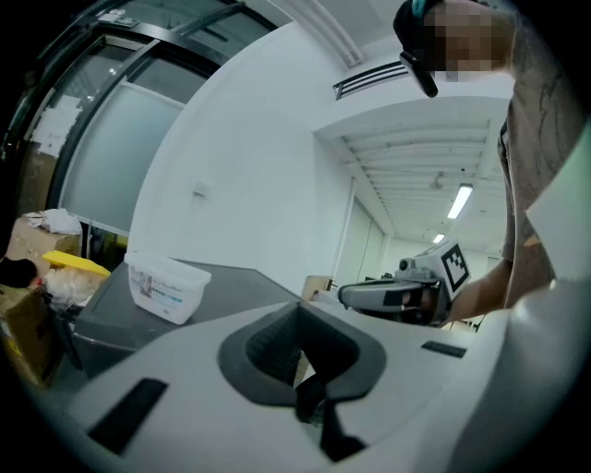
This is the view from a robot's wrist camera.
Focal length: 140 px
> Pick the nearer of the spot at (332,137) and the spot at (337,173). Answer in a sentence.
The spot at (332,137) is closer.
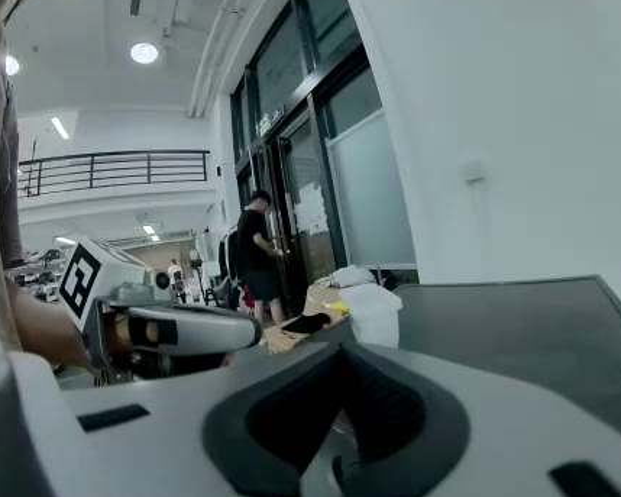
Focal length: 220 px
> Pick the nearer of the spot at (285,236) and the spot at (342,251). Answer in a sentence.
The spot at (342,251) is closer.
